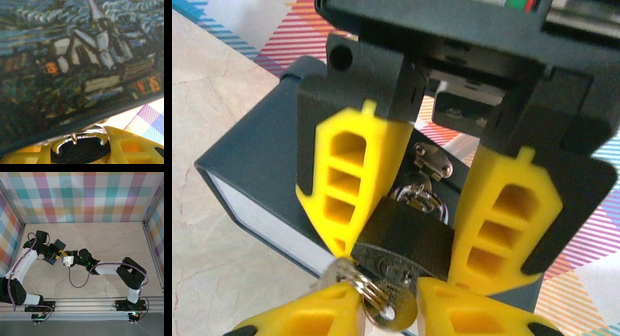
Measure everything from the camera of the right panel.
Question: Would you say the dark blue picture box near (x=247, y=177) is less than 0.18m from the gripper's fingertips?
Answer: Yes.

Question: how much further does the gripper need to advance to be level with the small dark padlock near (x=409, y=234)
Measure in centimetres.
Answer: Roughly 1.1cm.

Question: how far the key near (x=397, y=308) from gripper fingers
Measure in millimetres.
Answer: Roughly 5mm.

